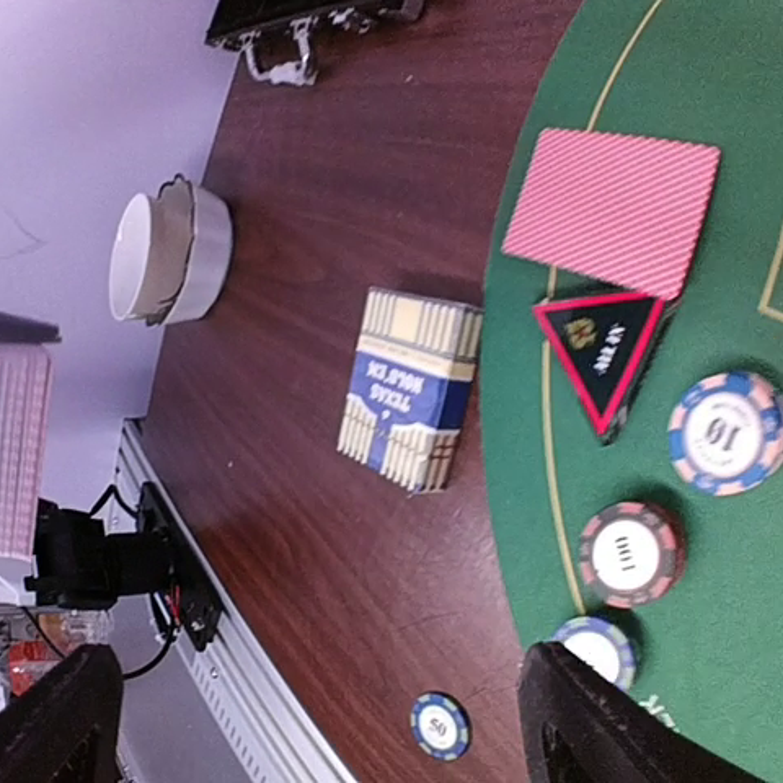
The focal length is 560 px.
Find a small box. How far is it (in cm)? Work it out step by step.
Pixel: (418, 343)
Endpoints: (391, 479), (428, 299)
Span in the image = sqrt((428 - 391)**2 + (479 - 299)**2) = 184 px
True span ~ 9.0 cm
Depth = focal length * true span / span in the image = 560 * 9.0 / 184 = 27.4 cm
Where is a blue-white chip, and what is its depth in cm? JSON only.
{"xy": [439, 718], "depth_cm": 25.0}
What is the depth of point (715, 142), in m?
0.157
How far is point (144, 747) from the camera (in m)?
0.621
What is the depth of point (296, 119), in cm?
39.8
